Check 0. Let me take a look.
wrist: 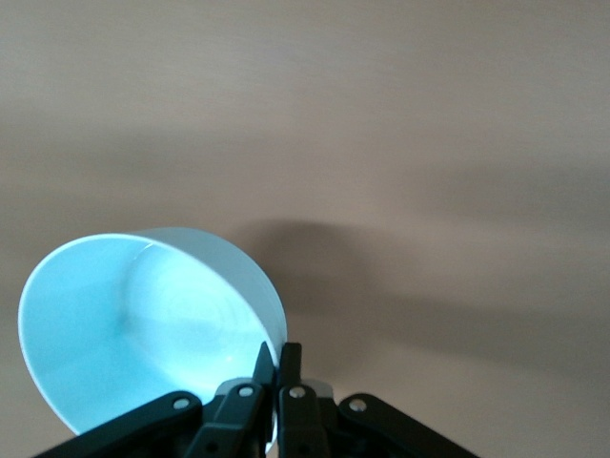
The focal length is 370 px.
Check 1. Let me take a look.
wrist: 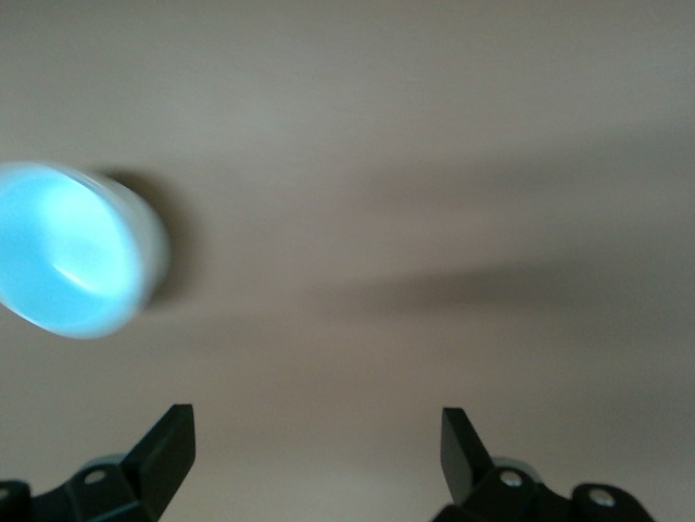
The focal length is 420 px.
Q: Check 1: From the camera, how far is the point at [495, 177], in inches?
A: 11.9 in
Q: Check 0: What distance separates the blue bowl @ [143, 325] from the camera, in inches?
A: 7.4 in
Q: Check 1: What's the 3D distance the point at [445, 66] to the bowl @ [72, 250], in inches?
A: 12.3 in
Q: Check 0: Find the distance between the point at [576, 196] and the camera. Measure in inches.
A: 7.5 in
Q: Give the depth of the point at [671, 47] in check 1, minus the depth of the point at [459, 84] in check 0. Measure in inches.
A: 3.2 in
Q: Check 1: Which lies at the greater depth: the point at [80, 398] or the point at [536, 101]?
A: the point at [80, 398]
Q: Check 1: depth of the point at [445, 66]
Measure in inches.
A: 11.3 in
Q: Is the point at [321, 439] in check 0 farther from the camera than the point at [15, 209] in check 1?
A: no
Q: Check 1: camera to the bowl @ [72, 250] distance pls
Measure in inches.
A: 12.9 in
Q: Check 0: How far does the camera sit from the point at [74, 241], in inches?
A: 5.5 in
